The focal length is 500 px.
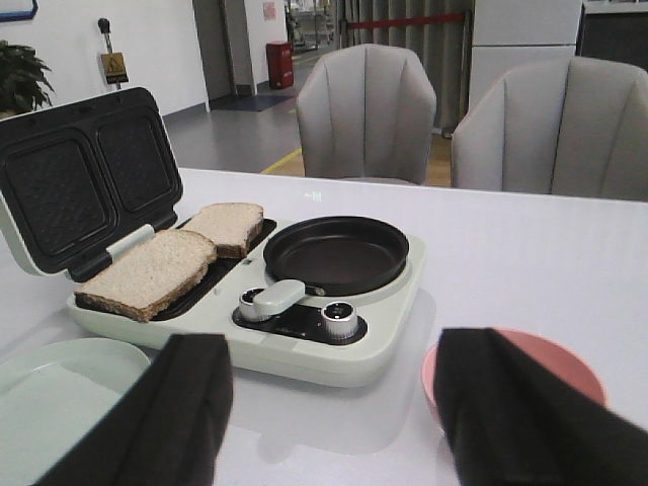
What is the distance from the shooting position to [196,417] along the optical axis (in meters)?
0.09

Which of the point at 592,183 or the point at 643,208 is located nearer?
the point at 643,208

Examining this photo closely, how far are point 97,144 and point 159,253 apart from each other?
0.15 metres

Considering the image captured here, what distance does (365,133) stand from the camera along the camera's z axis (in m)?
1.87

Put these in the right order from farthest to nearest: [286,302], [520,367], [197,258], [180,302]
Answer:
1. [197,258]
2. [180,302]
3. [286,302]
4. [520,367]

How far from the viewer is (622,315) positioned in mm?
546

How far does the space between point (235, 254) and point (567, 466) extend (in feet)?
1.75

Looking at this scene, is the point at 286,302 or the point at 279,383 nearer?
the point at 286,302

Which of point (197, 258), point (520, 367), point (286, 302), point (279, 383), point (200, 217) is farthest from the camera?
point (200, 217)

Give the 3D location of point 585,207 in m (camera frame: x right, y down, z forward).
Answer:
(0.425, -0.039, 0.807)

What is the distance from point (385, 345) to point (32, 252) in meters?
0.37

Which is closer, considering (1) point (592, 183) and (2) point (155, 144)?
(2) point (155, 144)

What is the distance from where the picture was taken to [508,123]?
1271mm

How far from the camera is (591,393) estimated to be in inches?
14.70

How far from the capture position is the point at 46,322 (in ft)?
1.96

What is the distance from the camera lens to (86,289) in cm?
52.1

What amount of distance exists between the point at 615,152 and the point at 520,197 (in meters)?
0.48

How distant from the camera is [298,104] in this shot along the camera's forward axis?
175.8 centimetres

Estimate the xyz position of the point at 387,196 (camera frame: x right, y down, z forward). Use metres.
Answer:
(0.119, -0.062, 0.896)

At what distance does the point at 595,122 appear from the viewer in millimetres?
1192

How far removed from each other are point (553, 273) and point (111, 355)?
524mm

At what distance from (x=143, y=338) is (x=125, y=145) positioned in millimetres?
268

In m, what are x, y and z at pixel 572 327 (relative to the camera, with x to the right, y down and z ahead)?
(0.265, 0.101, 0.530)
